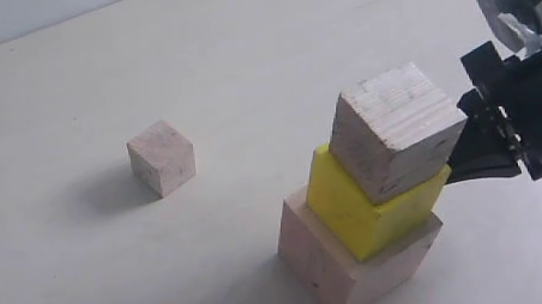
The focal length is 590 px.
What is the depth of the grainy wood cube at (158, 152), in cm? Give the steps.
Physical span: about 5.2 cm
Edges: (143, 132), (181, 183)
Apparent span = sqrt((181 - 143)^2 + (183 - 132)^2) = 64 px
Distance from the camera = focal length * physical span / apparent span = 590 * 5.2 / 64 = 47.9 cm
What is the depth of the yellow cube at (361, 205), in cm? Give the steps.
Physical span: about 8.0 cm
Edges: (307, 196), (428, 217)
Apparent span = sqrt((428 - 307)^2 + (217 - 196)^2) = 123 px
Distance from the camera = focal length * physical span / apparent span = 590 * 8.0 / 123 = 38.4 cm
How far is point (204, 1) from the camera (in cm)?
63.6
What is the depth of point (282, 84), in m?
0.580
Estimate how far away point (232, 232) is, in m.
0.488
